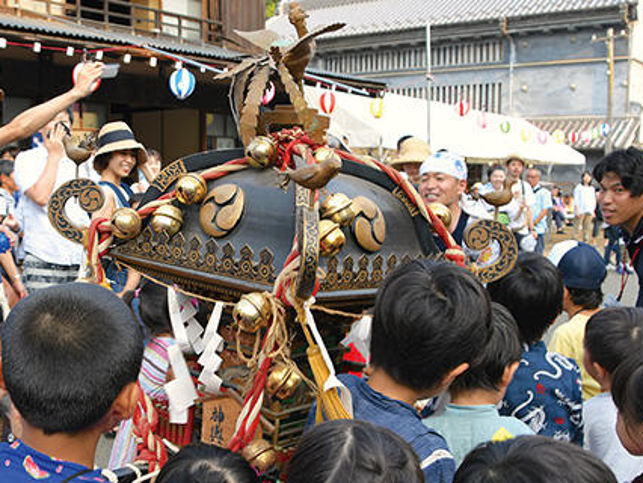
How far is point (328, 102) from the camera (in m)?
9.42
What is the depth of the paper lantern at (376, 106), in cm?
1010.2
